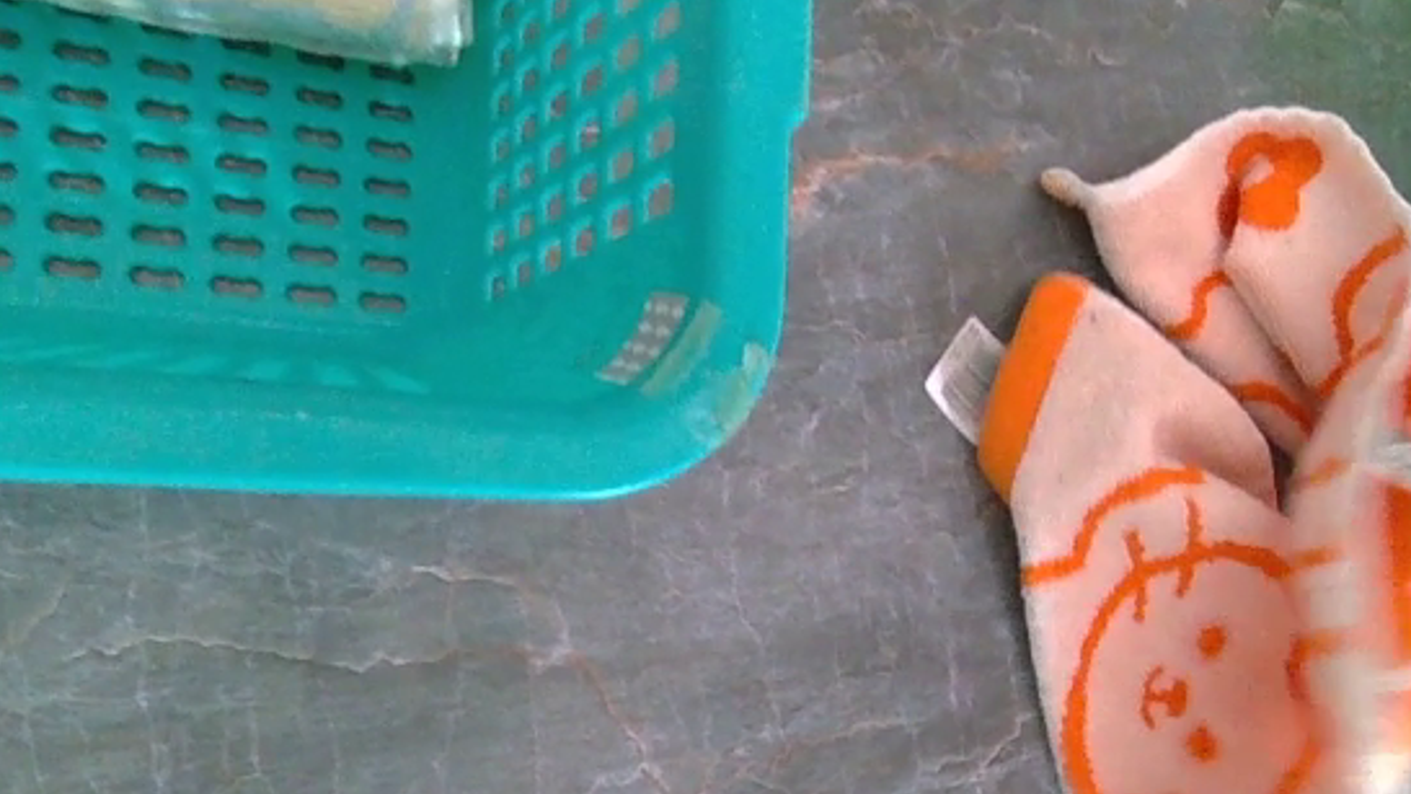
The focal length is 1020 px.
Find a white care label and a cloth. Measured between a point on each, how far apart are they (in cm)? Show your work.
White care label: pixel (965, 376), depth ≈ 30.1 cm
Cloth: pixel (1257, 640), depth ≈ 27.7 cm
Gap in the image plane ≈ 10.7 cm
Depth gap = 30.1 − 27.7 = 2.4 cm
Straight-line distance = √(gap in the image plane² + depth gap²) = √(10.7² + 2.4²) = 11.0 cm
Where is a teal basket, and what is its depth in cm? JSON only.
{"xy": [246, 267], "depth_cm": 22.1}
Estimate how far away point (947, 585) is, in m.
0.296
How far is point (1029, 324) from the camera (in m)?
0.298
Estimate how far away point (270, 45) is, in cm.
22.3
